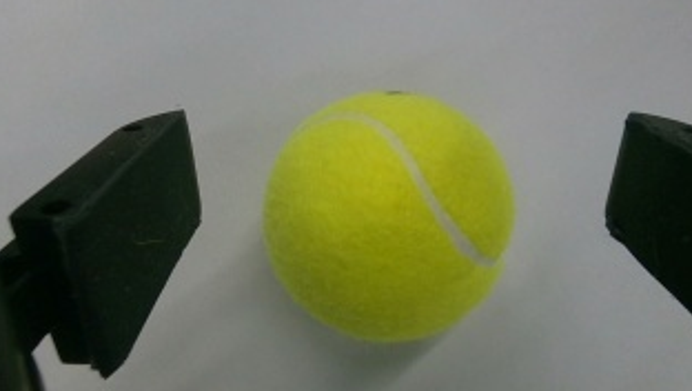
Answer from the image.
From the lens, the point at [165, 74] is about 16.8 centimeters away.
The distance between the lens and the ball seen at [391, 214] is 9.9 centimeters.
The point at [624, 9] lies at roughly 19.6 centimeters from the camera.
